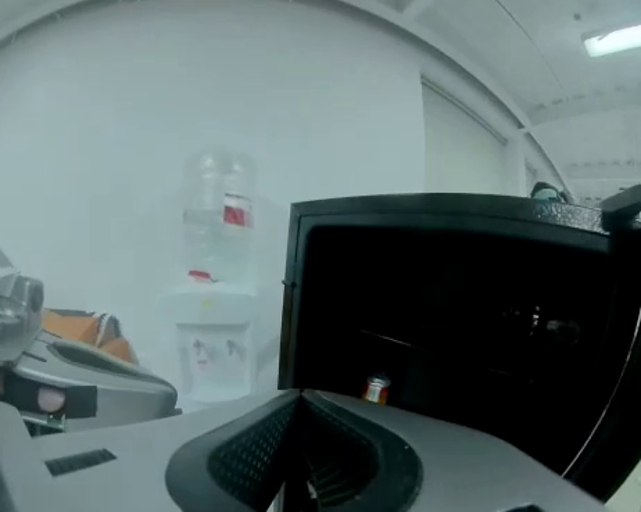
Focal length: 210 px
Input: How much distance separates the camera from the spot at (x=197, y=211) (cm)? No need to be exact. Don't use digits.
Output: Sixty-three centimetres.
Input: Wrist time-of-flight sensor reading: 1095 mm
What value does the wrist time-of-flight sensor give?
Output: 1095 mm
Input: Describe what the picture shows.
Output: A wide-angle view from a robot's wrist or gripper shows an open black box-like compartment with a small can inside, with a water dispenser against a white wall behind it.
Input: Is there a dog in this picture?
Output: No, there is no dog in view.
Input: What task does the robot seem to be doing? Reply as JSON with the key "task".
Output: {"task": "reaching into a dark compartment, probably to pick up or place a small can"}
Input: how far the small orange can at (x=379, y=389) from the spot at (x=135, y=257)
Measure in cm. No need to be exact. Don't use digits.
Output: One hundred six centimetres.
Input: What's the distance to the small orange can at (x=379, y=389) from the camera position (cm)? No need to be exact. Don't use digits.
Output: Forty centimetres.
